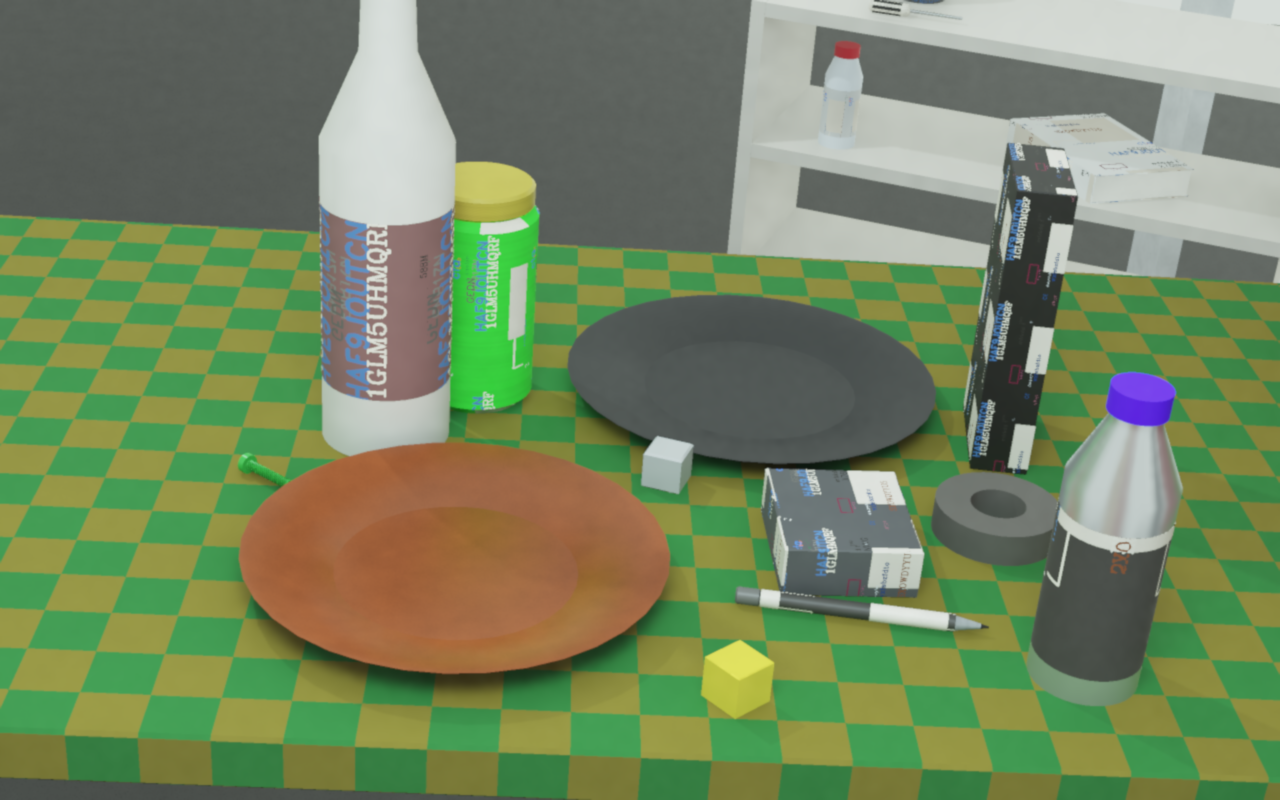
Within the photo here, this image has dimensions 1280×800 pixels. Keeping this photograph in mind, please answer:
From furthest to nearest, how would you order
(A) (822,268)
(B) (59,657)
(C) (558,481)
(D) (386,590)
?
(A) (822,268) > (C) (558,481) > (D) (386,590) > (B) (59,657)

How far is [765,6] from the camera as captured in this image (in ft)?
7.20

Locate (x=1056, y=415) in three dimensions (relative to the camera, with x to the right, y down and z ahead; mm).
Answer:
(269, 10, 1223)

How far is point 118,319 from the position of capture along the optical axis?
4.116 feet

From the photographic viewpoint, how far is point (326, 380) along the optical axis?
1.11 meters

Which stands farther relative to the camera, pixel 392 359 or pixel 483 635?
pixel 392 359

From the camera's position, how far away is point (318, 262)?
1.36 meters

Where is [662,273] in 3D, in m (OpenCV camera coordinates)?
(0.016, -0.092, 1.382)

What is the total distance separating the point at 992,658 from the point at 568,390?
1.162 feet

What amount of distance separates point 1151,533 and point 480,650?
329mm

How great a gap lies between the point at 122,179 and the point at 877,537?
3178 millimetres

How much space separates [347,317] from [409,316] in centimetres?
3.5

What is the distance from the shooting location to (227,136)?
13.698 feet

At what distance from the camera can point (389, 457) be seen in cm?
108.3

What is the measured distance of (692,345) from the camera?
126.9cm

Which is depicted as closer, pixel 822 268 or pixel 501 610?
pixel 501 610

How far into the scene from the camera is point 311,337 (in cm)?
125.0
